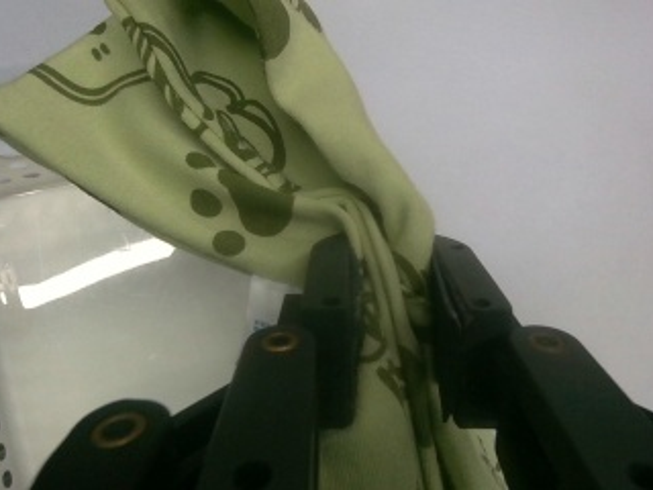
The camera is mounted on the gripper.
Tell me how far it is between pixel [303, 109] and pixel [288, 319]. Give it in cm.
It comes to 5 centimetres.
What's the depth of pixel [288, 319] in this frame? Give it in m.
That's 0.08 metres.
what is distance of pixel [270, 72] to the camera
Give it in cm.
Close to 10 centimetres.
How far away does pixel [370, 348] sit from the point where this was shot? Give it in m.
The depth is 0.09 metres.
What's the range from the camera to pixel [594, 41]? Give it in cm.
About 39 centimetres.
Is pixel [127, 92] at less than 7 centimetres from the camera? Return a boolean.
False
